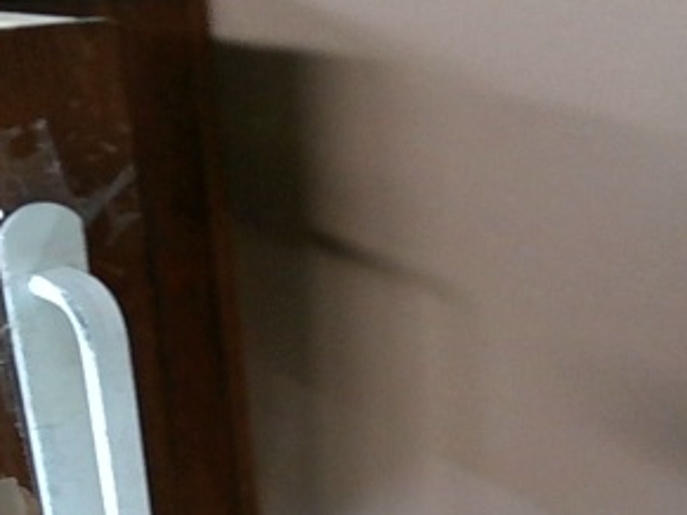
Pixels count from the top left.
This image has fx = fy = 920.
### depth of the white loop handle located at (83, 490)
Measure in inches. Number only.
13.0

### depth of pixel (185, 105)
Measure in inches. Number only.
17.8

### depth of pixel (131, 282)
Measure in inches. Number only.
13.3

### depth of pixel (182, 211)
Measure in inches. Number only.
18.2

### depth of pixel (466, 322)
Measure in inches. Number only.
15.1

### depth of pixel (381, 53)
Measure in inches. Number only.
14.9

